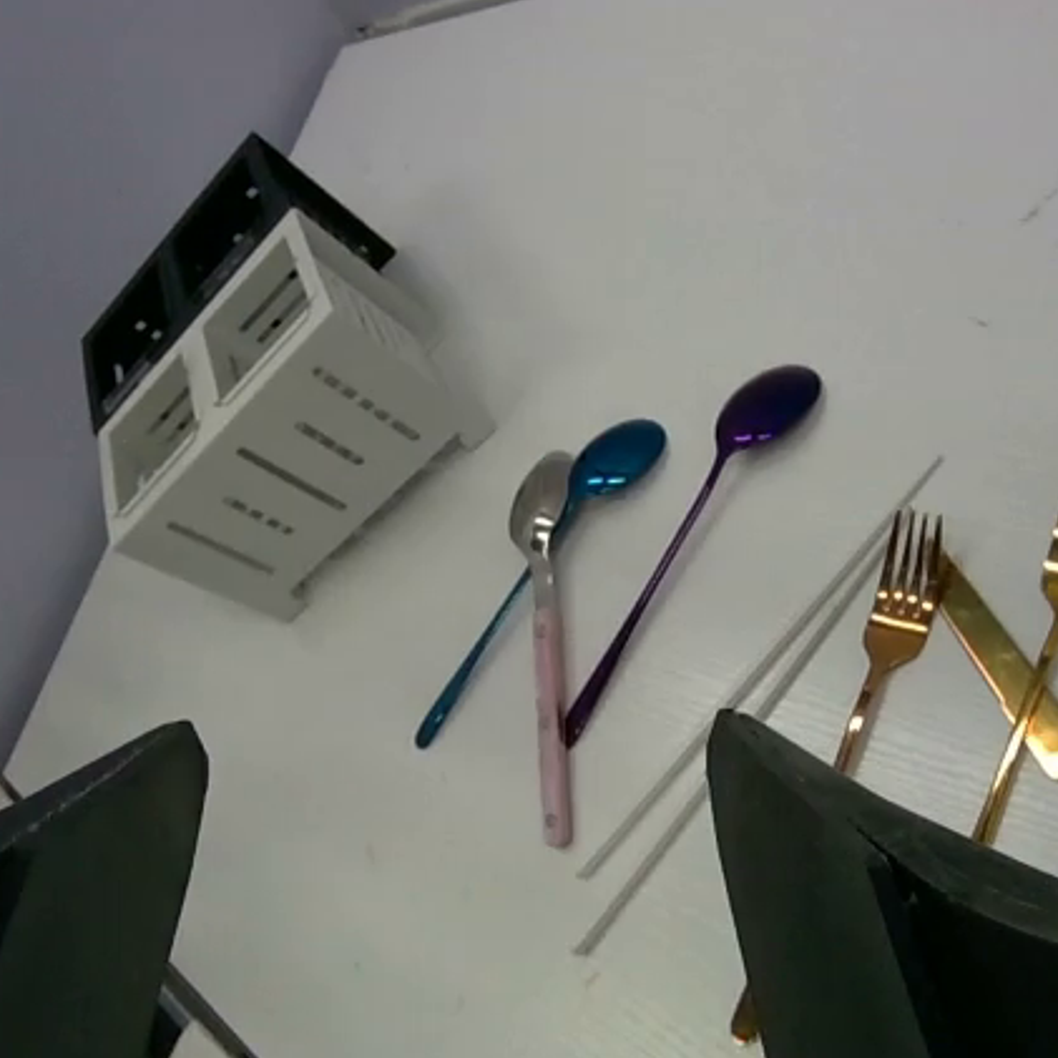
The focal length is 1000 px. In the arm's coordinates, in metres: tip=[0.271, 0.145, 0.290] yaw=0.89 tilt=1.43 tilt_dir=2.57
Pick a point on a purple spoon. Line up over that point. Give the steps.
Purple spoon: pixel (770, 408)
Where the gripper would land: (965, 969)
Error right in the image ~ -0.020 m
Error up in the image ~ 0.237 m
Image right, in the arm's axes = (cos(yaw), sin(yaw)) = (cos(0.89), sin(0.89)) = (0.629, 0.777)
Image up, in the arm's axes = (-sin(yaw), cos(yaw)) = (-0.777, 0.629)
Move = error right * image right + error up * image up = -0.020 * (0.629, 0.777) + 0.237 * (-0.777, 0.629) = (-0.197, 0.134) m
New position = tip + move = (0.271, 0.145) + (-0.197, 0.134) = (0.074, 0.279) m
Length of the move = sqrt((-0.197)**2 + 0.134**2) = 0.238 m
Already lined up (within 0.02 m)? 0.238 >= 0.02, so no
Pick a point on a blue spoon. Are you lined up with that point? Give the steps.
Blue spoon: pixel (619, 458)
Where the gripper would land: (965, 969)
Error right in the image ~ -0.100 m
Error up in the image ~ 0.250 m
Image right, in the arm's axes = (cos(yaw), sin(yaw)) = (cos(0.89), sin(0.89)) = (0.629, 0.777)
Image up, in the arm's axes = (-sin(yaw), cos(yaw)) = (-0.777, 0.629)
Move = error right * image right + error up * image up = -0.100 * (0.629, 0.777) + 0.250 * (-0.777, 0.629) = (-0.257, 0.080) m
New position = tip + move = (0.271, 0.145) + (-0.257, 0.080) = (0.014, 0.225) m
Length of the move = sqrt((-0.257)**2 + 0.080**2) = 0.269 m
Lined up (within 0.02 m)? 0.269 >= 0.02, so no
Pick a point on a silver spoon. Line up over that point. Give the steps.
Silver spoon: pixel (549, 662)
Where the gripper would land: (965, 969)
Error right in the image ~ -0.153 m
Error up in the image ~ 0.158 m
Image right, in the arm's axes = (cos(yaw), sin(yaw)) = (cos(0.89), sin(0.89)) = (0.629, 0.777)
Image up, in the arm's axes = (-sin(yaw), cos(yaw)) = (-0.777, 0.629)
Move = error right * image right + error up * image up = -0.153 * (0.629, 0.777) + 0.158 * (-0.777, 0.629) = (-0.219, -0.019) m
New position = tip + move = (0.271, 0.145) + (-0.219, -0.019) = (0.052, 0.126) m
Length of the move = sqrt((-0.219)**2 + (-0.019)**2) = 0.220 m
Already lined up (within 0.02 m)? 0.220 >= 0.02, so no
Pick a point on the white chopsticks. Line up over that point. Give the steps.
White chopsticks: pixel (762, 662)
Where the gripper would land: (965, 969)
Error right in the image ~ -0.049 m
Error up in the image ~ 0.127 m
Image right, in the arm's axes = (cos(yaw), sin(yaw)) = (cos(0.89), sin(0.89)) = (0.629, 0.777)
Image up, in the arm's axes = (-sin(yaw), cos(yaw)) = (-0.777, 0.629)
Move = error right * image right + error up * image up = -0.049 * (0.629, 0.777) + 0.127 * (-0.777, 0.629) = (-0.130, 0.042) m
New position = tip + move = (0.271, 0.145) + (-0.130, 0.042) = (0.141, 0.187) m
Length of the move = sqrt((-0.130)**2 + 0.042**2) = 0.137 m
Already lined up (within 0.02 m)? 0.137 >= 0.02, so no
